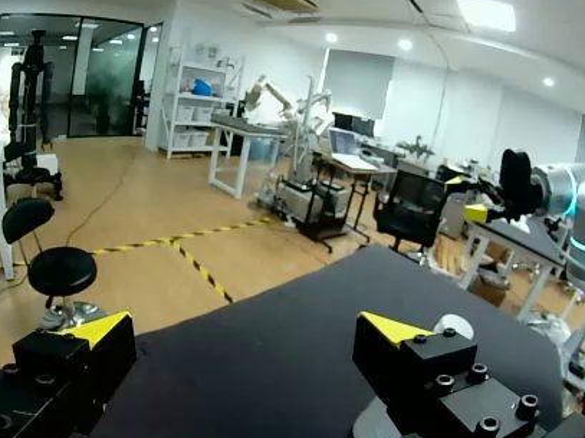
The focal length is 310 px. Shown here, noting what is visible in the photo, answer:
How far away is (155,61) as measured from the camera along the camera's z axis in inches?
146.85

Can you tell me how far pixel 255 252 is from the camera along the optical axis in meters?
2.30

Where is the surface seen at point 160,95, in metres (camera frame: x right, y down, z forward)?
(-1.890, -1.817, 3.890)

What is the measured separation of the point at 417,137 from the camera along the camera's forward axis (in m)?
4.02

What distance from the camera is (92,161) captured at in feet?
10.56

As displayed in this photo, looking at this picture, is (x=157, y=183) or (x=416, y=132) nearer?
(x=157, y=183)

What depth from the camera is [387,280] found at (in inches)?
28.06

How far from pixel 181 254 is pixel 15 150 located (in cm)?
162.1

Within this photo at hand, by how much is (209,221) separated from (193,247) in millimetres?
501

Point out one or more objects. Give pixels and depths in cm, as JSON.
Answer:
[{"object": "bottle", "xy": [378, 428], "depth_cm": 27.7}]

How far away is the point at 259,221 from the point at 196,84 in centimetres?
247.8

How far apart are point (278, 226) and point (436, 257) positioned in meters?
1.64

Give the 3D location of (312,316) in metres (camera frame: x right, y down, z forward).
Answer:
(0.042, 0.182, 0.550)

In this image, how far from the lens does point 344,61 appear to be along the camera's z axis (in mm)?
4773

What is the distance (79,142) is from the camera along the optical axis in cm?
382.1

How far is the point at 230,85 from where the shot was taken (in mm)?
4325

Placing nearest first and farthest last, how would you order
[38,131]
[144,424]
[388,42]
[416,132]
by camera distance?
[144,424], [38,131], [388,42], [416,132]

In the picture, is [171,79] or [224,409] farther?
[171,79]
